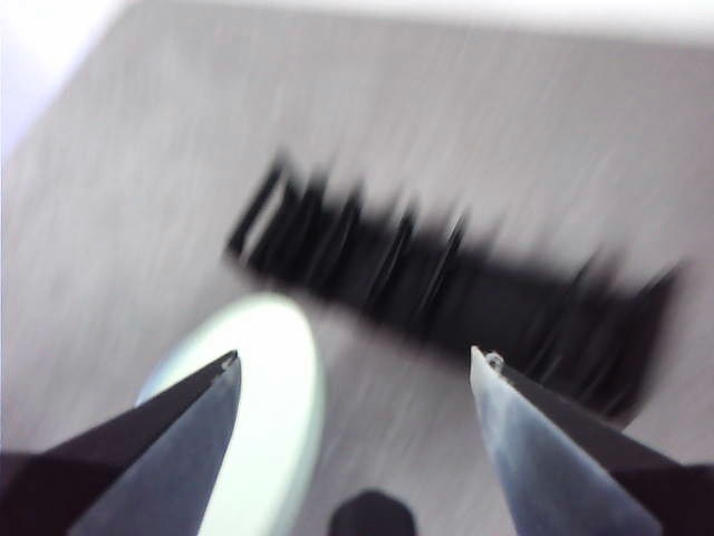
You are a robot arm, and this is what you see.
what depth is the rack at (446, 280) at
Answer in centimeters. 51.1 cm
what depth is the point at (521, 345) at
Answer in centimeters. 46.5 cm
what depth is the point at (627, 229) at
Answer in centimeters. 49.4 cm
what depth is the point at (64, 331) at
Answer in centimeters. 62.3 cm
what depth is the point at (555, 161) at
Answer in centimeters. 54.7 cm
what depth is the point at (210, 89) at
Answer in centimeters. 74.3 cm
